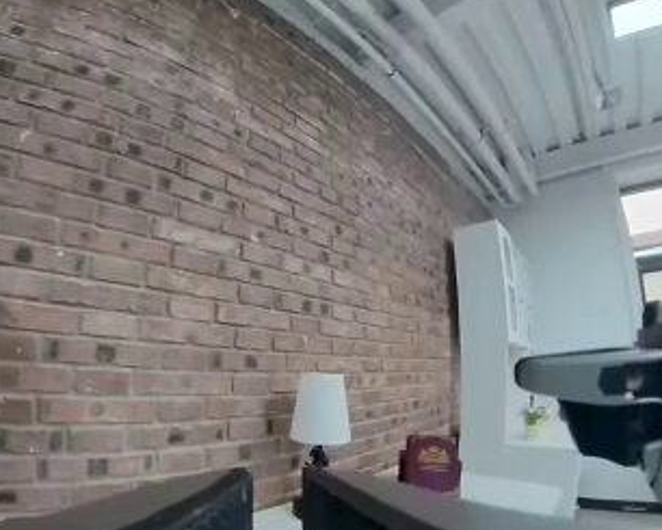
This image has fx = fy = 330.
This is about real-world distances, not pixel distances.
How far from the spot at (472, 327) is the spot at (63, 290)?
175.2 centimetres
How far from the spot at (282, 427) is the spot at (221, 252)?
51.0 centimetres
How far from the spot at (379, 284) is the spot at (280, 431)?
70.9 centimetres
Give me the depth of the spot at (221, 252).
79.3 centimetres
